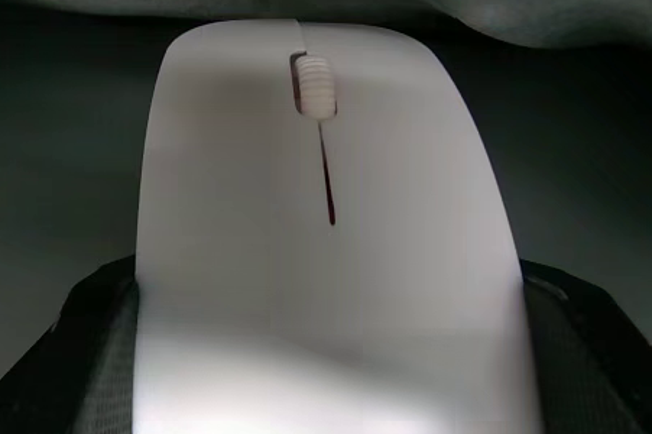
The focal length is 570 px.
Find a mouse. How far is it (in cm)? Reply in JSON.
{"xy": [336, 407], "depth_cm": 7.3}
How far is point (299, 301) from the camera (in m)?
0.079
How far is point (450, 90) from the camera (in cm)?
10.4
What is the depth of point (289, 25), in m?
0.114
